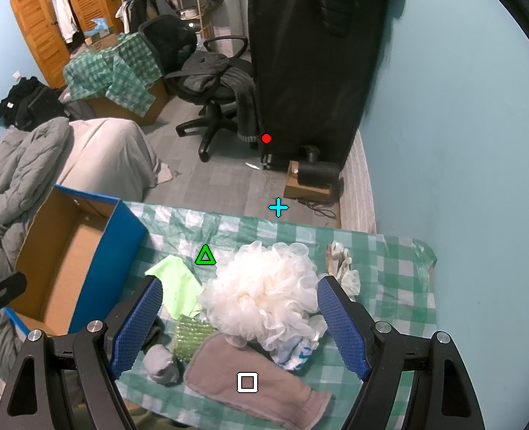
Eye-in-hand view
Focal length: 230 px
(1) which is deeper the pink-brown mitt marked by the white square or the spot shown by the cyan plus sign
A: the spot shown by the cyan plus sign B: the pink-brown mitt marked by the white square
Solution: A
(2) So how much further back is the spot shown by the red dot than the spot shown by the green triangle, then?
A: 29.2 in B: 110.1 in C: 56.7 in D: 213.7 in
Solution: A
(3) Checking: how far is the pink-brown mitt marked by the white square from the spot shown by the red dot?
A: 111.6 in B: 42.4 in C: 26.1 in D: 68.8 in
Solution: B
